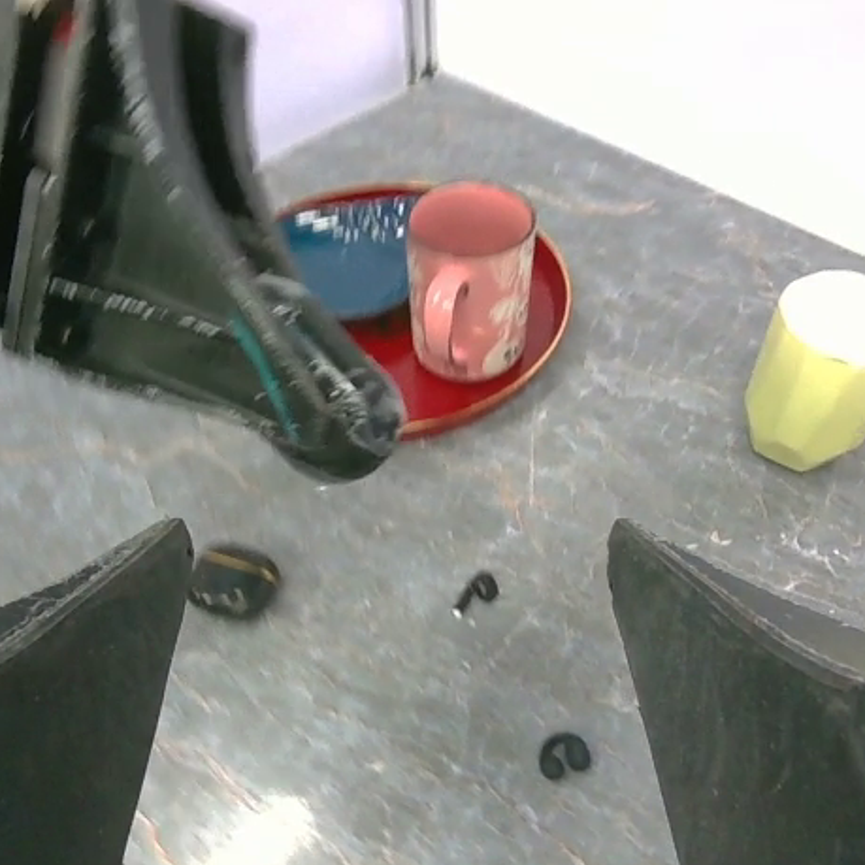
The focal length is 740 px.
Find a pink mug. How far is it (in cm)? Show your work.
Position in the image: (472, 230)
Edges: (472, 181), (472, 381)
Size in the image = 381 - 181 = 200 px
Actual size: about 14.0 cm
Distance from the camera = focal length * actual size / size in the image = 740 * 14.0 / 200 = 51.8 cm
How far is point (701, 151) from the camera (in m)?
0.721
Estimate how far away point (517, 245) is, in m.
0.466
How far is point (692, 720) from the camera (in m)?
0.106
